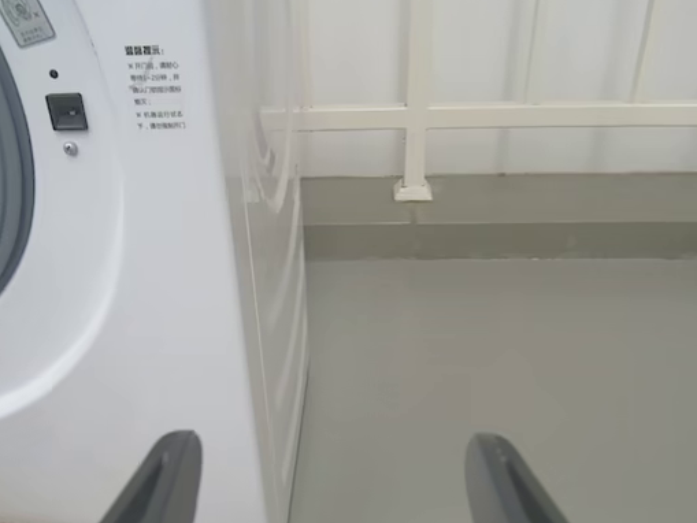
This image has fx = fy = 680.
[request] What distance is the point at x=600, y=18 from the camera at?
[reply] 131.5 cm
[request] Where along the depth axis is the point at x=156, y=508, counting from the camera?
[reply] 8.4 cm
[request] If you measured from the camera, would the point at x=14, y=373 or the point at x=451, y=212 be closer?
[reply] The point at x=14, y=373
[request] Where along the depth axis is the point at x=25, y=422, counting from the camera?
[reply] 51.1 cm
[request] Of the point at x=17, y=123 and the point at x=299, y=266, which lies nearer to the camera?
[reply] The point at x=17, y=123
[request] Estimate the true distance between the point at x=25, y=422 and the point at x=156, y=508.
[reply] 49.4 cm
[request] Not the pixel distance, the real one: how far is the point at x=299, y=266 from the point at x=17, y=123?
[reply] 45.8 cm
